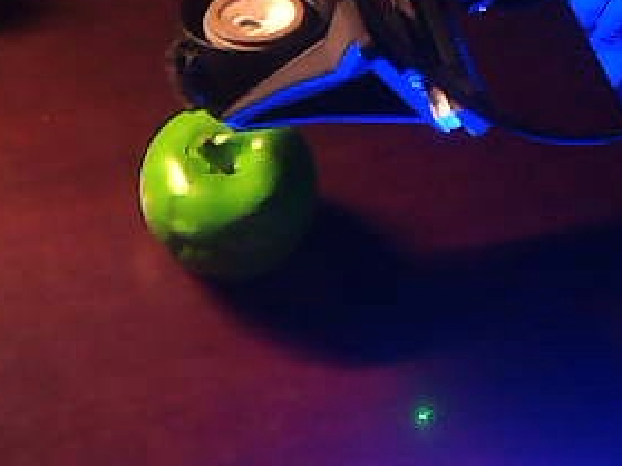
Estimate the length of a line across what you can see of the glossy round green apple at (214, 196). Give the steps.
True span ≈ 7.9 cm
Opposite edges: (139, 181), (311, 216)
Span in the image = √((311 - 139)² + (216 - 181)²) = 176 px
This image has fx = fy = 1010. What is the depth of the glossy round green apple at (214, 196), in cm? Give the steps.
Depth = focal length × true span / span in the image = 1010 × 7.9 / 176 = 45.3 cm
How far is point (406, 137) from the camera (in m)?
0.559
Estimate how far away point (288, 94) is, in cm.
37.6
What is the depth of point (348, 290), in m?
0.499
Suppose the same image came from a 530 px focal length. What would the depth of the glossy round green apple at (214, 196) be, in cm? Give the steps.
Depth = focal length × true span / span in the image = 530 × 7.9 / 176 = 23.8 cm
